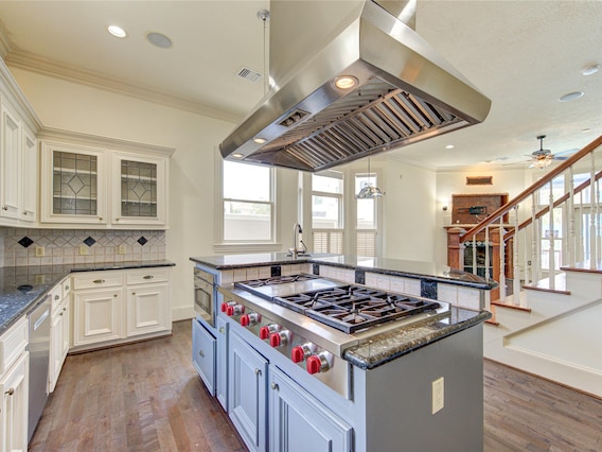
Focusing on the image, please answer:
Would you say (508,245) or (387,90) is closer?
(387,90)

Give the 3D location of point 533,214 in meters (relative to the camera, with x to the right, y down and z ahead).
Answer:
(2.27, -0.11, 2.78)

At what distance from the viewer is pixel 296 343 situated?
1.13m

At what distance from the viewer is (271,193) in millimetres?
4733

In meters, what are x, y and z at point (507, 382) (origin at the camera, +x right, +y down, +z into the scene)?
(1.73, 1.31, 2.39)

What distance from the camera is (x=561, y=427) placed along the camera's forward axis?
1.85 m

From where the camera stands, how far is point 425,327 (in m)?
1.10

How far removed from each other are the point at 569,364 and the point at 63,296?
14.0ft

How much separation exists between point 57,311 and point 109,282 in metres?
0.70

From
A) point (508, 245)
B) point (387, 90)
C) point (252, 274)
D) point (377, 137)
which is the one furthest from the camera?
point (508, 245)

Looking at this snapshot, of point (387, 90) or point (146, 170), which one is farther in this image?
point (146, 170)

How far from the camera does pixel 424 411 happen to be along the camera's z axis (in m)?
1.07

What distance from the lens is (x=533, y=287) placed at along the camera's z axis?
255 centimetres

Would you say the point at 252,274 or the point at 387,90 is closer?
the point at 387,90

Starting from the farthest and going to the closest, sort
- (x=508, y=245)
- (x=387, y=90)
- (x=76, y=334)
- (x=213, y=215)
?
1. (x=508, y=245)
2. (x=213, y=215)
3. (x=76, y=334)
4. (x=387, y=90)

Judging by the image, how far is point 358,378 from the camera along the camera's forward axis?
34.9 inches

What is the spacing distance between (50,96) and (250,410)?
384 cm

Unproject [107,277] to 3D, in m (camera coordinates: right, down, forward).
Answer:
(-2.00, 0.53, 2.93)

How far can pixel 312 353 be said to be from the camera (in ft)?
3.35

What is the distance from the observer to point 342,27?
3.13 feet

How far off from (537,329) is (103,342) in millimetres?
4187

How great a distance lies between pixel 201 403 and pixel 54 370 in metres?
1.15

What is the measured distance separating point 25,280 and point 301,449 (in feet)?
7.64
